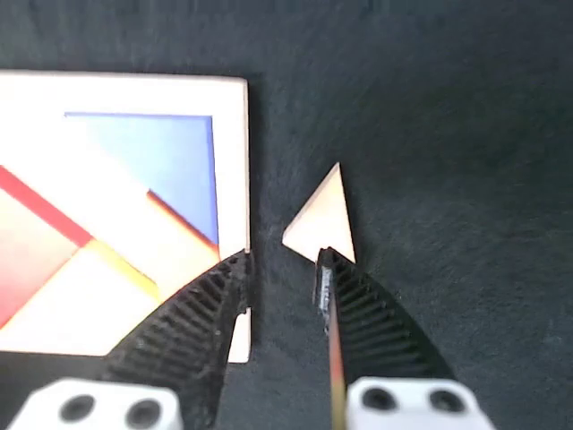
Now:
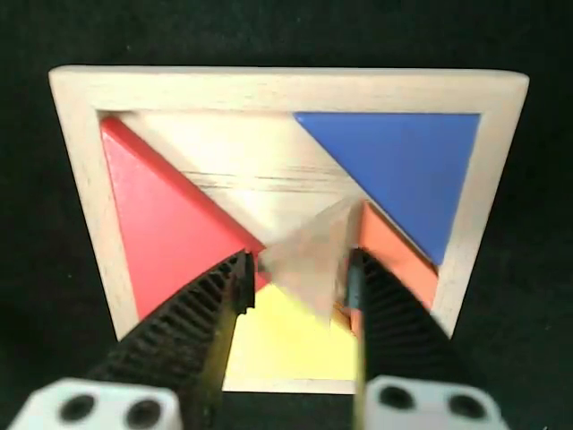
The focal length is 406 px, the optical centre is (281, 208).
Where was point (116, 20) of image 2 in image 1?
out of view
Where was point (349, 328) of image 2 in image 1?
hidden
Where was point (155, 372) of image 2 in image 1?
on the gripper
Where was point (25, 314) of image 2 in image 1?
out of view
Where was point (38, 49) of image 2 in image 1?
out of view
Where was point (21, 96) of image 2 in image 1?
out of view
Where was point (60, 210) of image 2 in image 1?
out of view
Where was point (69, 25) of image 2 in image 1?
out of view
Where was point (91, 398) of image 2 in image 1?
on the gripper
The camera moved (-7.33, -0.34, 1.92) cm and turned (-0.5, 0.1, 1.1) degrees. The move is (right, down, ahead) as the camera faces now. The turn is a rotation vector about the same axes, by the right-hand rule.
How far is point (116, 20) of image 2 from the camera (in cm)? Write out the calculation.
Match in image 1: out of view, so can't triangulate
Depth by eye: about 11.0 cm
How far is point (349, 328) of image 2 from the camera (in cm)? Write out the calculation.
Match in image 1: hidden, so can't triangulate
Depth by eye: about 15.2 cm
